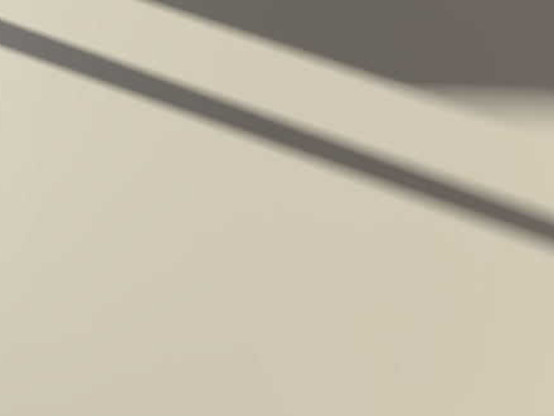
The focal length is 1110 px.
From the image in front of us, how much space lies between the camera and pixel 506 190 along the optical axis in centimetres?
387

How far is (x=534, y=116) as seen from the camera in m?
3.82

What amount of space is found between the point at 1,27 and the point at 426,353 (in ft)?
6.93

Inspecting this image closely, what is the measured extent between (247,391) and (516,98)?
149 cm

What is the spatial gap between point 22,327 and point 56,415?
37cm

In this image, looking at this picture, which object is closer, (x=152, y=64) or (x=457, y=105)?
(x=457, y=105)

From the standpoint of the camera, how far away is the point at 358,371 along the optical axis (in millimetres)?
4094

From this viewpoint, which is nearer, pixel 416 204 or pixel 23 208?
pixel 416 204

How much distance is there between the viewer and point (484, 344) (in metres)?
3.92

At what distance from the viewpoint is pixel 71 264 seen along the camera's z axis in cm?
449

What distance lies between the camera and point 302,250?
4.15 m

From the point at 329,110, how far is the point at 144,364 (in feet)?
4.04

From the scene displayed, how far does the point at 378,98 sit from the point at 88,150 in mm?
1182

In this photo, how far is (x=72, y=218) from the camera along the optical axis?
4.48 metres

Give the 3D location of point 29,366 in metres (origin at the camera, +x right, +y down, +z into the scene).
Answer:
(-0.97, 0.63, 4.58)

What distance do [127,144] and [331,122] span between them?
0.83 metres

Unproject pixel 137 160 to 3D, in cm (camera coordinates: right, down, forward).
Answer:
(-53, -18, 437)

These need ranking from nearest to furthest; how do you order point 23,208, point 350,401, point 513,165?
point 513,165, point 350,401, point 23,208

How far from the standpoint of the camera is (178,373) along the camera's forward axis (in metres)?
4.35

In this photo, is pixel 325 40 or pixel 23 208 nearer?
pixel 325 40

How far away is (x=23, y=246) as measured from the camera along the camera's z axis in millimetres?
4563

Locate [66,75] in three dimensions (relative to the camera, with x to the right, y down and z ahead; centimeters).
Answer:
(-81, -52, 446)

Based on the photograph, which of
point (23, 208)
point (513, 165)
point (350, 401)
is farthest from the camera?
point (23, 208)
